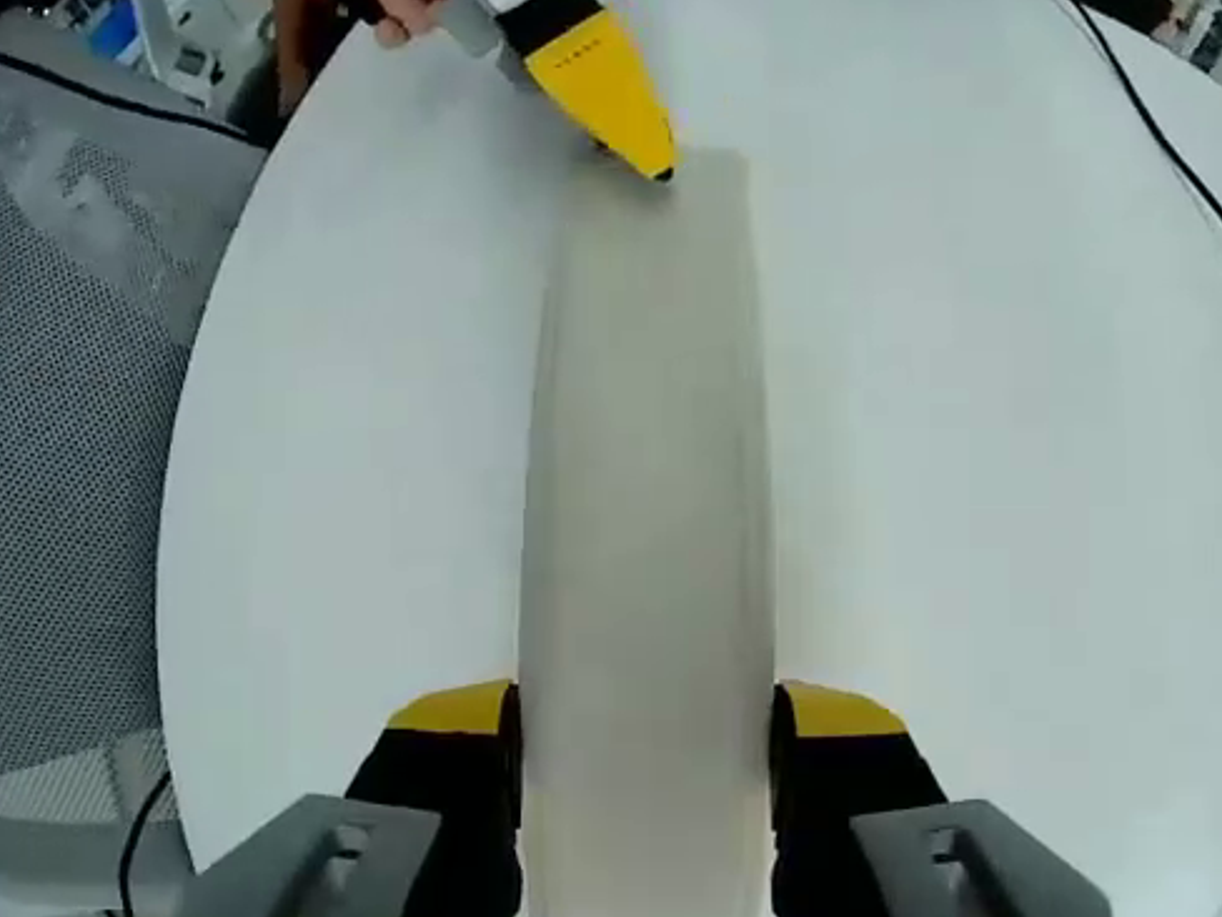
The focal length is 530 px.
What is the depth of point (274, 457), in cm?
17.2
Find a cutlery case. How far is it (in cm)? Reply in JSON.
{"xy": [647, 544], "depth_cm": 10.9}
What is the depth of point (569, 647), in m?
0.10
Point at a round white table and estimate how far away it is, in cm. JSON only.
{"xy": [1010, 369], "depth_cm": 14.3}
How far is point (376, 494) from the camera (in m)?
0.16
